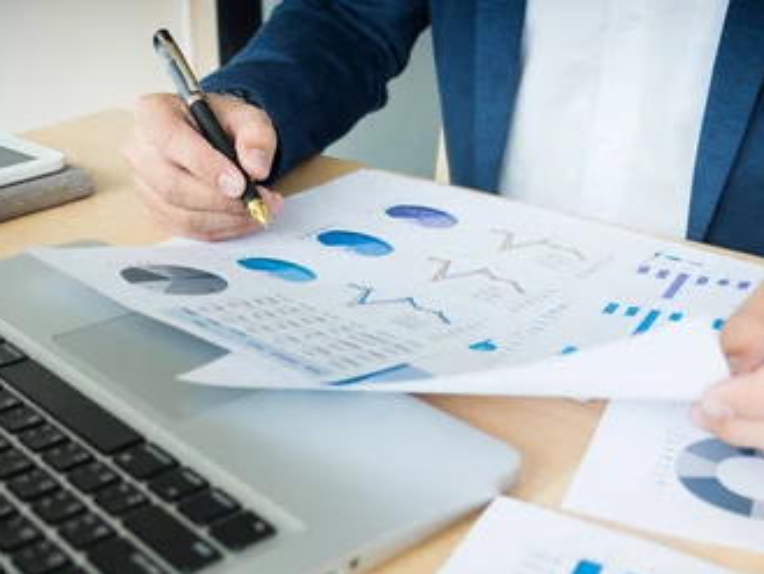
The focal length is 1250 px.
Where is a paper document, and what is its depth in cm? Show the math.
Position in the image: (435, 298)
Edges: (38, 256), (728, 312)
Apparent size = sqrt((728 - 38)**2 + (312 - 256)**2) = 692 px
Actual size ~ 32.6 cm
Distance from the camera = focal length * actual size / apparent size = 1250 * 32.6 / 692 = 58.9 cm
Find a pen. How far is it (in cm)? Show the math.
Position in the image: (205, 117)
Edges: (159, 31), (268, 226)
Apparent size = sqrt((268 - 159)**2 + (226 - 31)**2) = 223 px
Actual size ~ 12.6 cm
Distance from the camera = focal length * actual size / apparent size = 1250 * 12.6 / 223 = 70.6 cm
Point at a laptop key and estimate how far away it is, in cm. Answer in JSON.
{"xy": [68, 405], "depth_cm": 47.5}
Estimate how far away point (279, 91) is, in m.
0.780
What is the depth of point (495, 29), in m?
0.880
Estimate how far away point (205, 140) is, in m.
0.695
